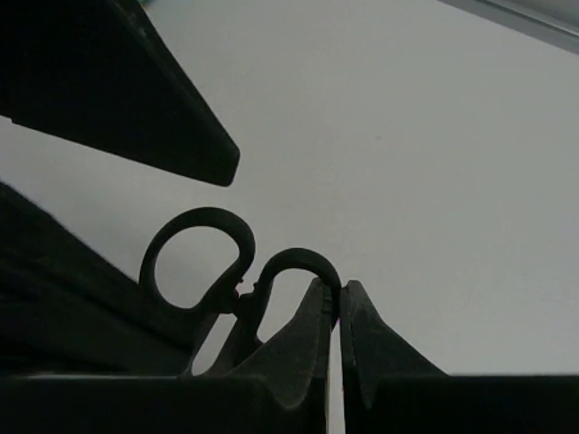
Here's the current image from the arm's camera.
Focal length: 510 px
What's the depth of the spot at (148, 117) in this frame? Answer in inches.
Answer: Roughly 5.5in.
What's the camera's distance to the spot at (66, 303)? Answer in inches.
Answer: Roughly 3.5in.
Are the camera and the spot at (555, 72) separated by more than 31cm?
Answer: Yes.
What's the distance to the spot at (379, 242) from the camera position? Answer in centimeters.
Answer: The camera is 41.5cm from the spot at (379, 242).
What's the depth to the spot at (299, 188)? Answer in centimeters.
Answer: Looks like 44.3cm.
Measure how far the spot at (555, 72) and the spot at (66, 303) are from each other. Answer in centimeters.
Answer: Approximately 50.6cm.
